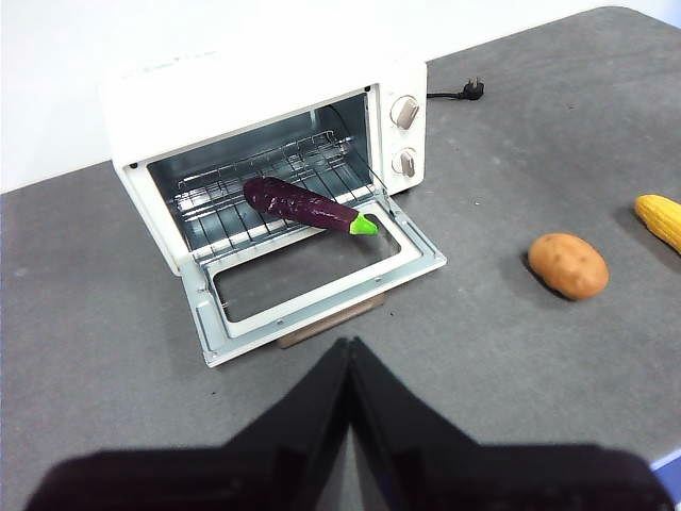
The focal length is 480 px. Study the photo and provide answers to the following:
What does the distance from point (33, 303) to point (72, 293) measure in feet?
0.17

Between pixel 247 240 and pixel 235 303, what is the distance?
83 mm

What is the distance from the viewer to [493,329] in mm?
547

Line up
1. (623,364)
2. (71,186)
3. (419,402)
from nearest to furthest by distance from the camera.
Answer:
(419,402) < (623,364) < (71,186)

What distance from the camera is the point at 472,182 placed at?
719 mm

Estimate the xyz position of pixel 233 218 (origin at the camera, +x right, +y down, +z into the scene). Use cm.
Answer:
(-15.6, -5.1, 65.5)

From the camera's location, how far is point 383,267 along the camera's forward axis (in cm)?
56.7

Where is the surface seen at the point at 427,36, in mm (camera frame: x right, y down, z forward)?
(155, -433, 956)

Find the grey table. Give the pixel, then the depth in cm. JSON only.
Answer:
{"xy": [479, 352], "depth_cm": 52.8}

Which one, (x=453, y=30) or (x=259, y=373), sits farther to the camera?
(x=453, y=30)

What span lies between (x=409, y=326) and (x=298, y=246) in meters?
0.20

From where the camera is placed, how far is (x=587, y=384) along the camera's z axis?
49.3 centimetres

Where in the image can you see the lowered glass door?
[320,279]

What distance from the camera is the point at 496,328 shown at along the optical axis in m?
0.55

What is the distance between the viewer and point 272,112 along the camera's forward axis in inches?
20.33

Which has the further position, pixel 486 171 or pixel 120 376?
pixel 486 171

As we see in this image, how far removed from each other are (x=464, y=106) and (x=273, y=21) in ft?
1.17

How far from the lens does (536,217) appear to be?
65.8 cm

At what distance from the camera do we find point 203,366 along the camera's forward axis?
1.805 ft
